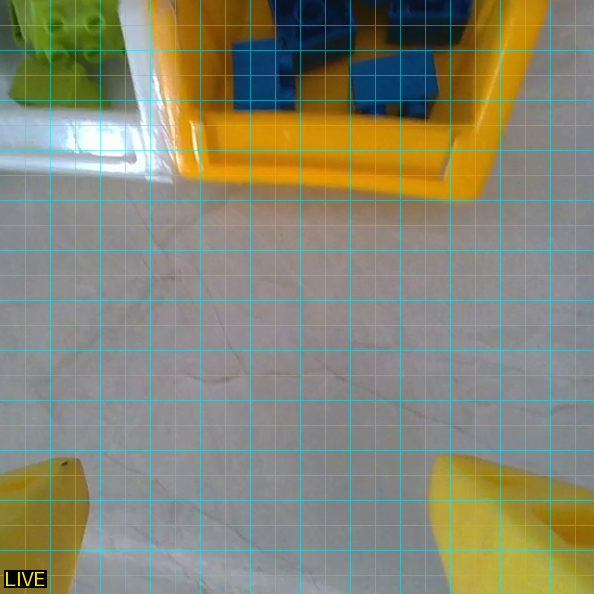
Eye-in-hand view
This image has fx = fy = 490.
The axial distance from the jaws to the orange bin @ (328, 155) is 4.7 in.
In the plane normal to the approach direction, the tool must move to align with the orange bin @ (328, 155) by 1.1 in to the right and 1.6 in up.
